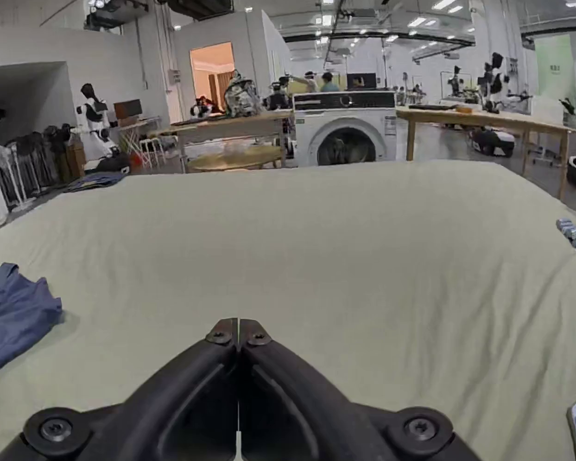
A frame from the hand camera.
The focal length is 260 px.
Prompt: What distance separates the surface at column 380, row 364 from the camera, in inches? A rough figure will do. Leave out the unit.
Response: 11

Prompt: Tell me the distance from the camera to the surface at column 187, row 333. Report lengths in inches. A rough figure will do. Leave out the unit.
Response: 13

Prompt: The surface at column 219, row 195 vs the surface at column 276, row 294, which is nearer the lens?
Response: surface at column 276, row 294

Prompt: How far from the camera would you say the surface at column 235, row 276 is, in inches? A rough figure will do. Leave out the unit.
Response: 18

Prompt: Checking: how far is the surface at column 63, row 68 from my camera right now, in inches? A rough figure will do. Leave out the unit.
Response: 118

